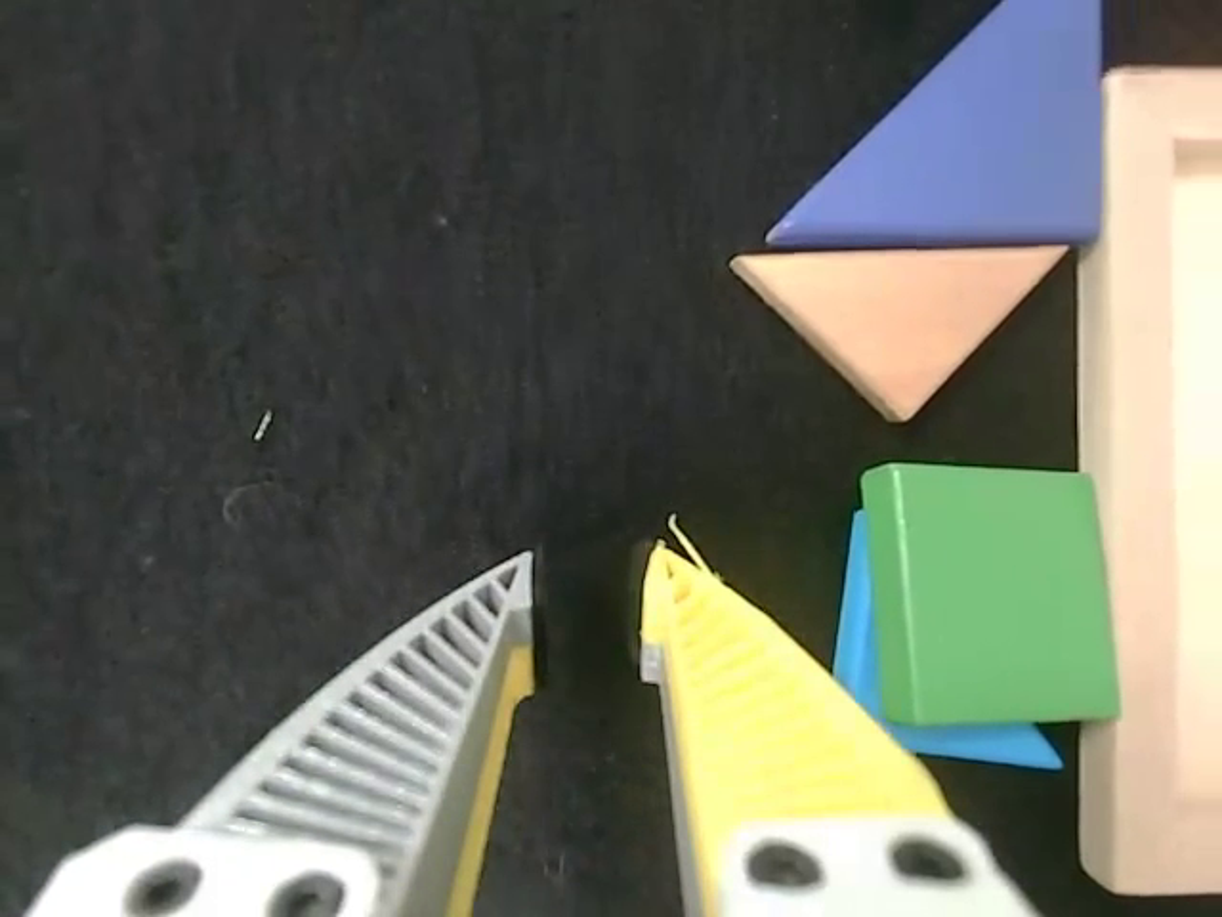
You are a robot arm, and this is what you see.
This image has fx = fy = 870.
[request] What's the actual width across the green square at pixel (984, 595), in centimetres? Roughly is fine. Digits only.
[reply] 3
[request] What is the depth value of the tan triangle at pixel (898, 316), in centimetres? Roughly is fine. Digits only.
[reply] 12
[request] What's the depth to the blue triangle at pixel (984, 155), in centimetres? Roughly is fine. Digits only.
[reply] 13
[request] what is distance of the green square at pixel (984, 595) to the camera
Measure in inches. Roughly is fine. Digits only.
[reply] 5
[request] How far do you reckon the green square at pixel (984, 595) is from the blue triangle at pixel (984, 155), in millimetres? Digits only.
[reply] 63
